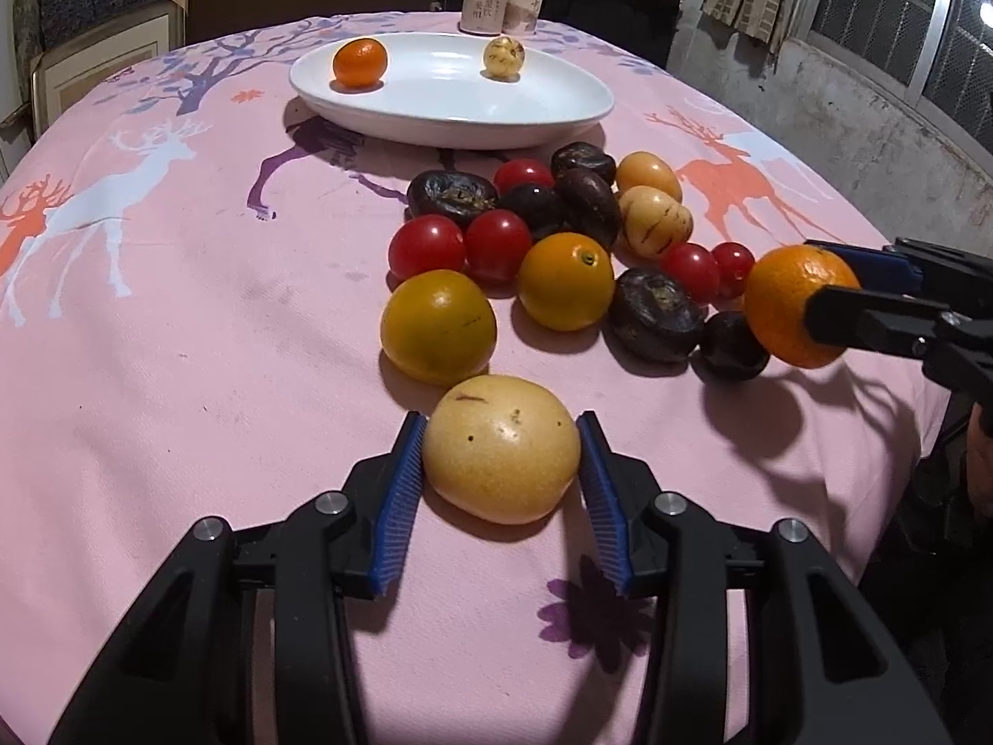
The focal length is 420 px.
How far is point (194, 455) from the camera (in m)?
0.104
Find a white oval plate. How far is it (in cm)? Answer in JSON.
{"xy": [435, 97], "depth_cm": 30.6}
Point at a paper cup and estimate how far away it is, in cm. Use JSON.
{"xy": [523, 1], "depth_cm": 52.2}
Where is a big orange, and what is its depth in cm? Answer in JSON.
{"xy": [790, 274], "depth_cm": 11.4}
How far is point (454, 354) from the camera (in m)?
0.128
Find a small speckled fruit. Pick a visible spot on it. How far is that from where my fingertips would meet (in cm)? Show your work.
Where the fingertips would meet: at (498, 429), depth ≈ 13.1 cm
Small speckled fruit: at (499, 448), depth ≈ 9.8 cm
Ahead = object depth − fingertip depth = 9.8 − 13.1 = -3.3 cm
Right of the fingertips ≈ 0.0 cm
Down from the fingertips ≈ -0.4 cm
Distance = √(ahead² + right² + down²) = √((-3.3)² + 0.0² + (-0.4)²) = 3.3 cm
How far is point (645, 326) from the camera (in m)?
0.153
